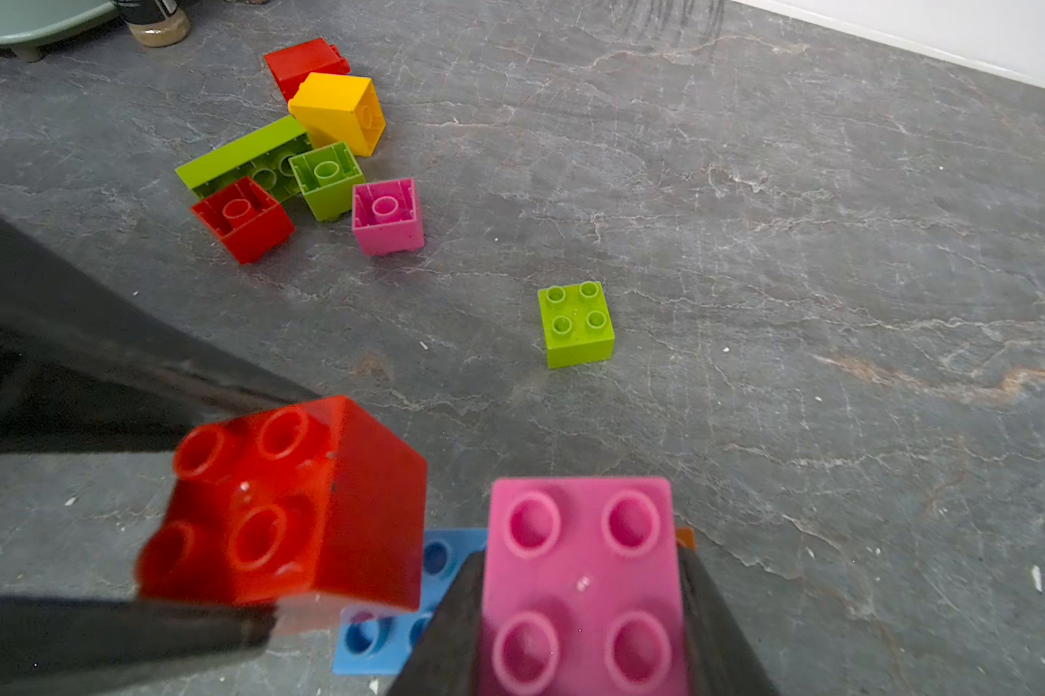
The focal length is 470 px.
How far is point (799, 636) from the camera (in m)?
0.17
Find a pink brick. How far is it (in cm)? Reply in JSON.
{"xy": [580, 595], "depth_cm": 7.3}
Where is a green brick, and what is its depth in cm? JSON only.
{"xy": [575, 315], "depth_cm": 21.9}
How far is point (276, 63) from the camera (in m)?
0.29
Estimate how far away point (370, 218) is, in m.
0.26
